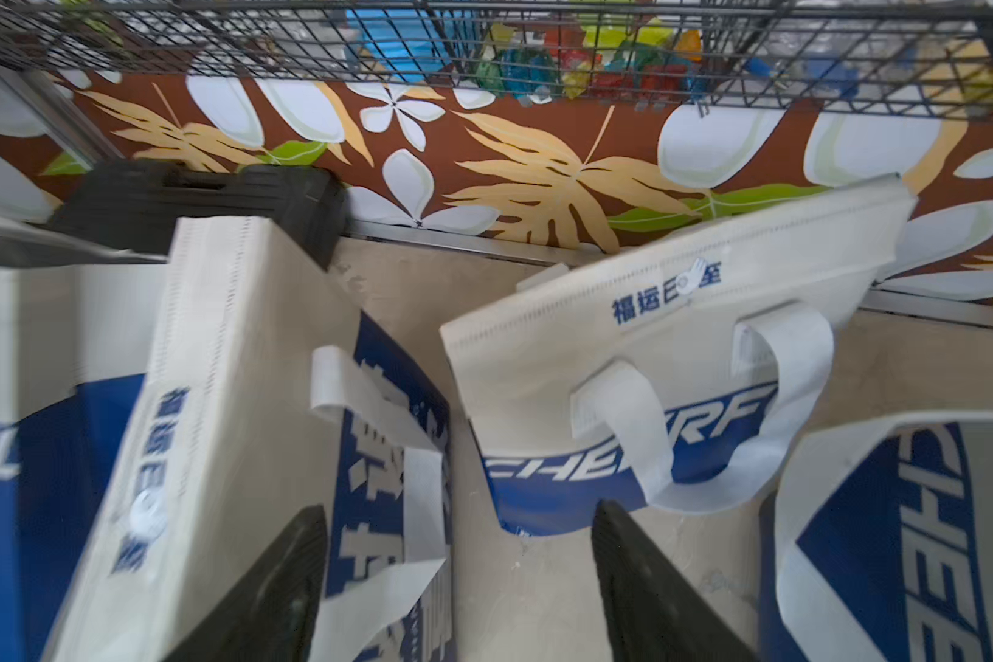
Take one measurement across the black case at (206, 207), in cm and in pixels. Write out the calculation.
True size ≈ 36.0 cm
Edge pixels: (70, 197), (345, 219)
Size in pixels = √((345 - 70)² + (219 - 197)²) = 276 px
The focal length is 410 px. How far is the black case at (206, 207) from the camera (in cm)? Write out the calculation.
Depth = focal length · true size / size in pixels = 410 · 36.0 / 276 = 53.5 cm
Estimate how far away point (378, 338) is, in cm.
25.2
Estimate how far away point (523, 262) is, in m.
0.48
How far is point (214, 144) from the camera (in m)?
0.53
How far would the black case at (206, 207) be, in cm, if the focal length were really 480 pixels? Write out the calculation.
Depth = focal length · true size / size in pixels = 480 · 36.0 / 276 = 62.6 cm
